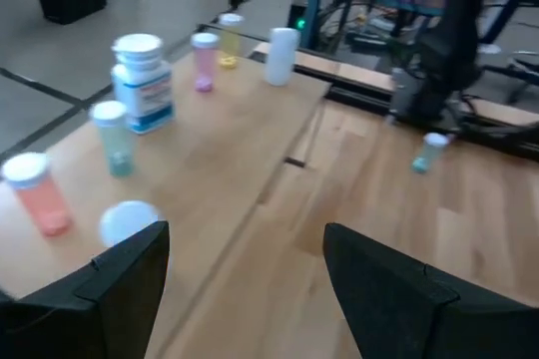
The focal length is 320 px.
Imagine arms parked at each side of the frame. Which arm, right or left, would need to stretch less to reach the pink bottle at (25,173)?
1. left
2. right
1
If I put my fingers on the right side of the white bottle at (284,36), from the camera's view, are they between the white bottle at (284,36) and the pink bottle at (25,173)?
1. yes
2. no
2
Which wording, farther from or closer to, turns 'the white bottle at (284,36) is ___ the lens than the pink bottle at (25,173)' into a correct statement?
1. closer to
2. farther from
2
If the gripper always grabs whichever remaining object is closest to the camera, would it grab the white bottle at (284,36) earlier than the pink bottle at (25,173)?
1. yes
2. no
2
